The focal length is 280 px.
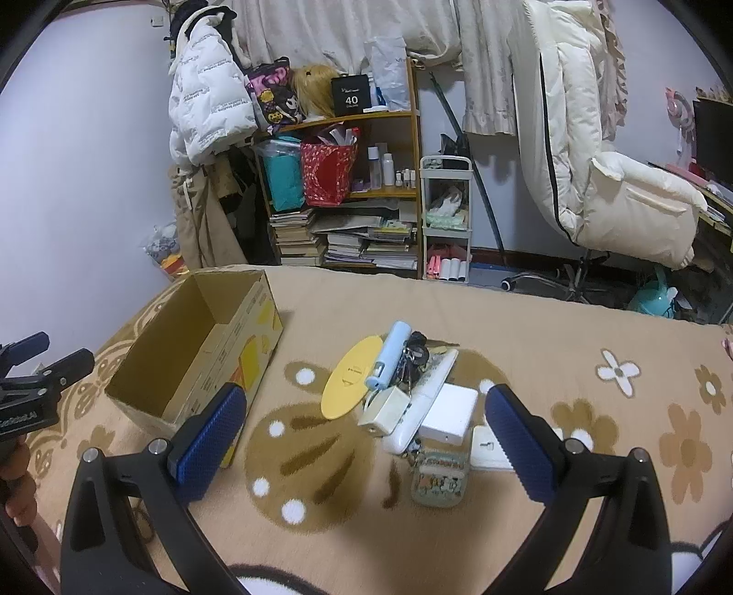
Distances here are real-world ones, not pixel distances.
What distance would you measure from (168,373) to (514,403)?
425 mm

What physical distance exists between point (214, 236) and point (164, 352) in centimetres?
101.8

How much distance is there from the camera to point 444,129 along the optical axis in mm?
1043

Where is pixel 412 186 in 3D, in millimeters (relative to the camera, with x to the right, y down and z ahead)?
(186, -465, 1035)

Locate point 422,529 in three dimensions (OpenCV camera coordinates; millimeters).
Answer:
(53, 210, 198)

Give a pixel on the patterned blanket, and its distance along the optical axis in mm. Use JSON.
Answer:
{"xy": [596, 330], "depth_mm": 363}

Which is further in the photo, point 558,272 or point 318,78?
point 558,272

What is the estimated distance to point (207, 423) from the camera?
0.074 meters

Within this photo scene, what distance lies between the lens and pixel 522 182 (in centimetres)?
106.3

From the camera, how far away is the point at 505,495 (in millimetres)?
206

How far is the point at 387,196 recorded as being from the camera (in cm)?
104.9

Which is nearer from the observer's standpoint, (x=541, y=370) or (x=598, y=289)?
(x=541, y=370)

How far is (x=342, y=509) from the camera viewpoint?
223 mm

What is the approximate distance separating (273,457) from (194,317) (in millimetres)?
261

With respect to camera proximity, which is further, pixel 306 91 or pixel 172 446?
pixel 306 91

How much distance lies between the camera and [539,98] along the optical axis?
44.8 centimetres

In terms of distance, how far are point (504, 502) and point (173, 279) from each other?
152.6cm

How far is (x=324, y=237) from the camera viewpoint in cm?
126.3
